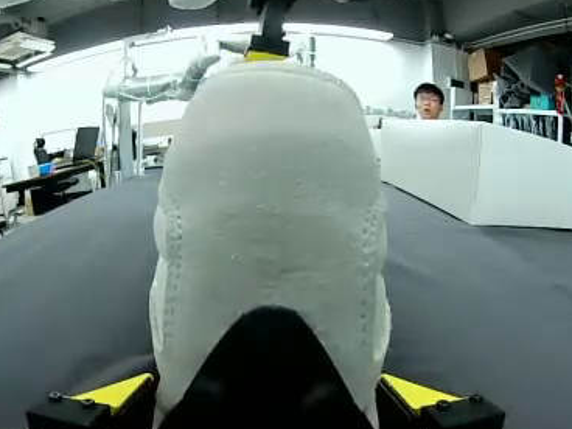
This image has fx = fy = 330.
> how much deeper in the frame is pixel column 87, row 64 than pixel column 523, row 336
roughly 4.00 metres
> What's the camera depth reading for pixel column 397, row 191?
roughly 0.60 metres
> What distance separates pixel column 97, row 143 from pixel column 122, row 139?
roughly 0.43 metres
